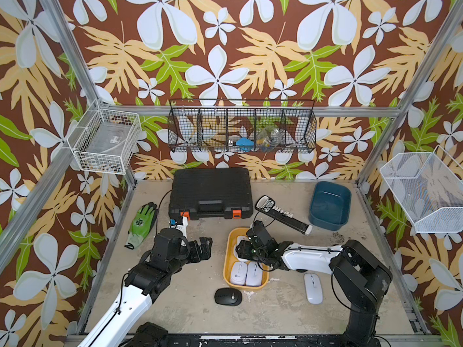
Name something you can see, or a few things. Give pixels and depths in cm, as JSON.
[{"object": "teal plastic tray", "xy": [331, 201], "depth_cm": 116.7}, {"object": "black bit holder strip", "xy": [265, 203], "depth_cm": 112.2}, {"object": "blue object in basket", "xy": [245, 144], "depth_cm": 95.7}, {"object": "green work glove", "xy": [146, 217], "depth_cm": 106.4}, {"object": "black wire basket back", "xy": [204, 126], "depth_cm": 99.4}, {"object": "black tool case", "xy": [226, 192], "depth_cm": 108.1}]
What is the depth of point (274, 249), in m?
0.727
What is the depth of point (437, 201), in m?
0.788
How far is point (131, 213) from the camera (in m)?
1.112
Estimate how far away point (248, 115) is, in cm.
94.6
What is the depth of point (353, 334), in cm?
62.6
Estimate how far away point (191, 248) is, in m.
0.688
